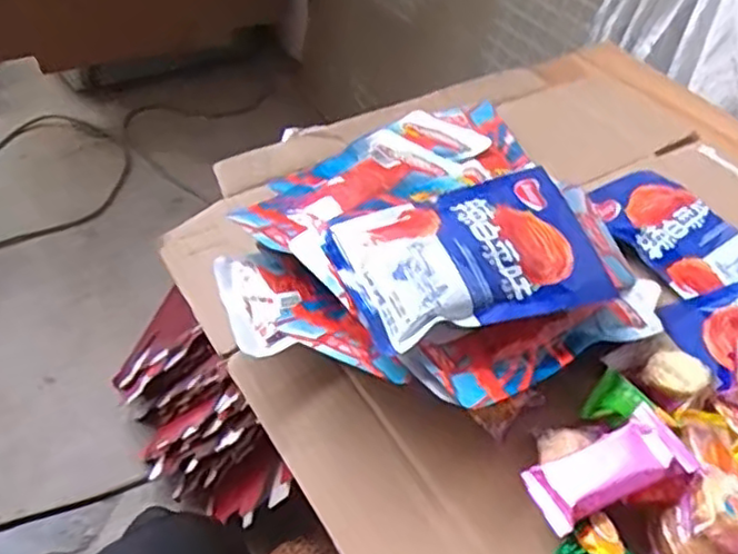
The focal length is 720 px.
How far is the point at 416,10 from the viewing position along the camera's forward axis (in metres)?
1.467

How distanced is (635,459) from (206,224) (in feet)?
1.231

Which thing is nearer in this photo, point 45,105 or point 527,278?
point 527,278

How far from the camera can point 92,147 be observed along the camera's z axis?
1.462m

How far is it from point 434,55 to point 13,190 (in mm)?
890

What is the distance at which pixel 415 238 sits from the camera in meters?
0.499

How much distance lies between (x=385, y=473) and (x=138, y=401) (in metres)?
0.589

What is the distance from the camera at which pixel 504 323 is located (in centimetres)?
49.5

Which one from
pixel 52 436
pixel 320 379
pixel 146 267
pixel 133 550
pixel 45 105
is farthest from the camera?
pixel 45 105

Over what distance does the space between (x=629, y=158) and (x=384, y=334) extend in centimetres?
38.2

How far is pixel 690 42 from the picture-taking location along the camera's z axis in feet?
2.727

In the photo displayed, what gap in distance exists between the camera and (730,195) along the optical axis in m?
0.693

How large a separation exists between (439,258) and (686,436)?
0.642 feet

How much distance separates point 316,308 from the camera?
0.520 meters

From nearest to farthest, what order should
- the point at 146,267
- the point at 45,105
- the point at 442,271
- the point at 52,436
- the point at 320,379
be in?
the point at 442,271
the point at 320,379
the point at 52,436
the point at 146,267
the point at 45,105

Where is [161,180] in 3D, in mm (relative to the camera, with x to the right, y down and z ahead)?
(-389, -180, 1321)

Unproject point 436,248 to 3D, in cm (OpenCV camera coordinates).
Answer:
(4.5, -2.0, 49.3)

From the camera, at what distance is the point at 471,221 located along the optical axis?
0.508 m

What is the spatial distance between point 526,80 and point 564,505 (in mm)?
498

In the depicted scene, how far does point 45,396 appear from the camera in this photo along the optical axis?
1.041 m

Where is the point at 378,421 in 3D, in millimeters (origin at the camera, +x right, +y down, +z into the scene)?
(6, 101, 511)

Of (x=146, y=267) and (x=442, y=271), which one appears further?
(x=146, y=267)

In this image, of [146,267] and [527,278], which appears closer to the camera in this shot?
[527,278]
